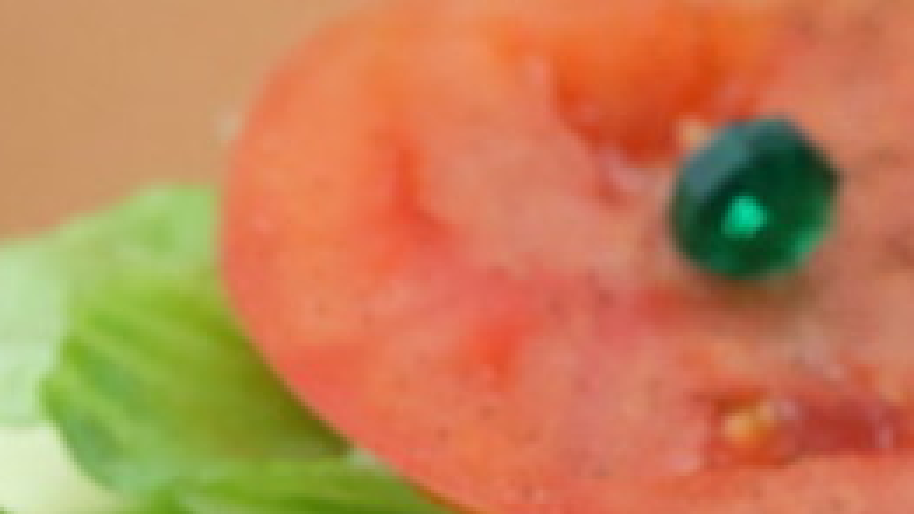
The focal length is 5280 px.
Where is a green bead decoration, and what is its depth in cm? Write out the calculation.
Location: (754, 201)
Endpoints: (684, 257), (817, 148)
Apparent size = √((817 - 684)² + (257 - 148)²) = 172 px
Physical size ≈ 1.0 cm
Distance = focal length × physical size / apparent size = 5280 × 1.0 / 172 = 30.7 cm
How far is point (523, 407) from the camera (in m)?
0.317
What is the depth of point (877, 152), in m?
0.338
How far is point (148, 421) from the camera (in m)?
0.328
